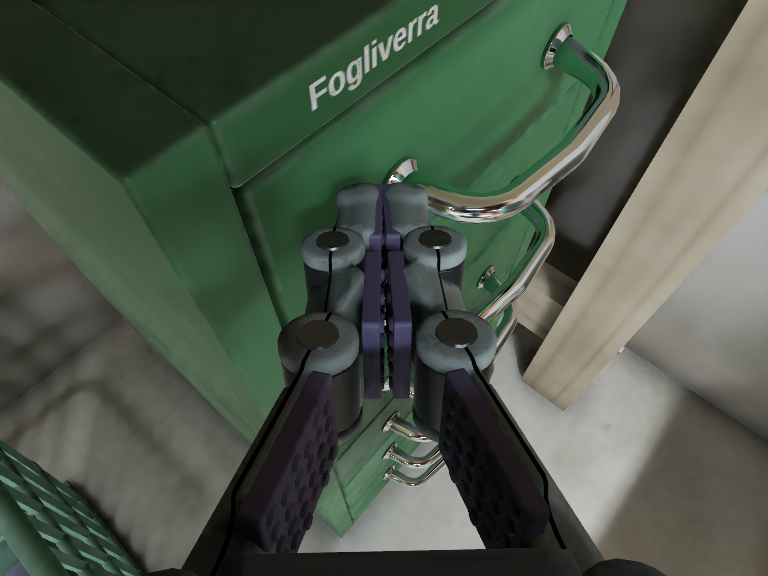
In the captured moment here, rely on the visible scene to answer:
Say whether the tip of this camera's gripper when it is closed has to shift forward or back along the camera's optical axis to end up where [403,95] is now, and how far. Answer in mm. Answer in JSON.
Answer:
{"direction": "forward", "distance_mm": 22}

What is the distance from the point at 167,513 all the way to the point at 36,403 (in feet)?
0.834

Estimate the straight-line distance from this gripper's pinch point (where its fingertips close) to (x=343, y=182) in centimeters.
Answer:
3.6

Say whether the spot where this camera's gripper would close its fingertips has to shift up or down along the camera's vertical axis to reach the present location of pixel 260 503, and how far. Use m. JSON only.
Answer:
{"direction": "down", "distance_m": 0.040}

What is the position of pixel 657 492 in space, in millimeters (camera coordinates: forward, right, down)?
(657, 346, 259)

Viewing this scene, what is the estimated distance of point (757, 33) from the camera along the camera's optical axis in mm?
283

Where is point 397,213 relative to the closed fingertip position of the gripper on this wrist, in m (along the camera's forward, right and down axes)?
(-0.009, 0.004, -0.008)

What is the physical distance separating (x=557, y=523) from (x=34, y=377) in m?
0.831

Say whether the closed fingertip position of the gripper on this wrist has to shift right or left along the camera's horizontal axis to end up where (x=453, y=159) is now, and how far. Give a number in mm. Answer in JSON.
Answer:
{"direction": "right", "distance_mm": 30}

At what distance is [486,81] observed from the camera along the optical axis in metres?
0.203

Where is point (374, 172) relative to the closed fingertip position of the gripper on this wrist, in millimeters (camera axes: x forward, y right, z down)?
(36, -3, -28)

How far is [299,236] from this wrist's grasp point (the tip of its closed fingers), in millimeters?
35

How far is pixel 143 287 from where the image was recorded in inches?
8.45

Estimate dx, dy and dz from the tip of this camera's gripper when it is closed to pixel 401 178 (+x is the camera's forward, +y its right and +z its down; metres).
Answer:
(0.044, 0.006, -0.028)

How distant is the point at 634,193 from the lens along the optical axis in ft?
1.324

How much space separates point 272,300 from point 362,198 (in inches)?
2.51

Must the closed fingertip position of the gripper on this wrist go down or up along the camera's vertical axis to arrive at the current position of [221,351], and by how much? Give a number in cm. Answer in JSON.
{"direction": "down", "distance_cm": 3.2}

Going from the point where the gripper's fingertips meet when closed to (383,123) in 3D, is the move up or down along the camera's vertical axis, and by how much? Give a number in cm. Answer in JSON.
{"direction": "up", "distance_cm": 4.1}

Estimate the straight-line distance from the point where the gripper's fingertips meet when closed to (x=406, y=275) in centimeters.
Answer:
3.0

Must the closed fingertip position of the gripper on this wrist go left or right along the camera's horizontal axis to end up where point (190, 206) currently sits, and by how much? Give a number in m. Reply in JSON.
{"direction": "left", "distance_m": 0.044}
